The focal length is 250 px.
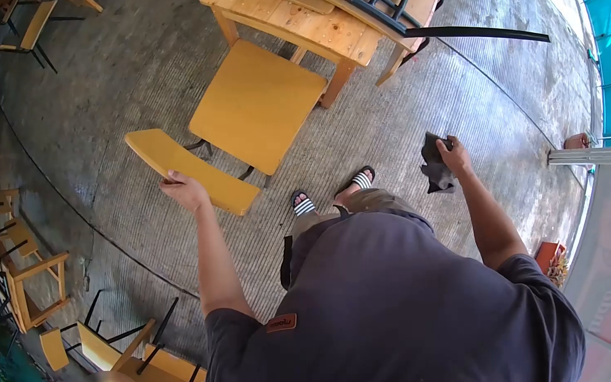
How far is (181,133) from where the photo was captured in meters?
1.30

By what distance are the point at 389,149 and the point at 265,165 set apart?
30.42 inches

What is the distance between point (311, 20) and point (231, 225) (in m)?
1.14

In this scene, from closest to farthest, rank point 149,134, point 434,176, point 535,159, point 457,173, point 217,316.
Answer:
point 217,316, point 457,173, point 149,134, point 434,176, point 535,159

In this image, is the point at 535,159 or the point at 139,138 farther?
the point at 535,159

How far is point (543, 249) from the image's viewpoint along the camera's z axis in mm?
1437

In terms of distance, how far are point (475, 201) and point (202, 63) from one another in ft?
4.89

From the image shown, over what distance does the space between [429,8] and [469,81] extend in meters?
1.07

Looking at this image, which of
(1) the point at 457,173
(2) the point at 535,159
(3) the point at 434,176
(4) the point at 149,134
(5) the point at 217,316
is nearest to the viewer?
(5) the point at 217,316

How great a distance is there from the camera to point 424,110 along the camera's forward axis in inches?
53.44

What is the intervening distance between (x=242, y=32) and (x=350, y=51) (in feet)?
3.40

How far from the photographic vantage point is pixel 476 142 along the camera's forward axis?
1402mm

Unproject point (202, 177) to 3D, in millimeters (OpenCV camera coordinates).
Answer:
(-279, -34, 647)

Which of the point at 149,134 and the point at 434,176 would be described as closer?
the point at 149,134

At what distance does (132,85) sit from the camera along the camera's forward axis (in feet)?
4.11

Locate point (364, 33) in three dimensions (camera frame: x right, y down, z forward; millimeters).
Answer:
(166, -457, 623)

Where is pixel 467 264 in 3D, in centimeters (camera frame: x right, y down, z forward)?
(19.0, 9.2, 24.8)

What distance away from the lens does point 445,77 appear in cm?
135.5

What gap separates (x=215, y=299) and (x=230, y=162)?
1.00 meters

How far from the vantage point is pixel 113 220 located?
1346mm

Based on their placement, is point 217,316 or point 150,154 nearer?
point 217,316

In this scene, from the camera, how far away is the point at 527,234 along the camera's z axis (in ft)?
4.88

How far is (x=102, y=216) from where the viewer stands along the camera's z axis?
1.34m
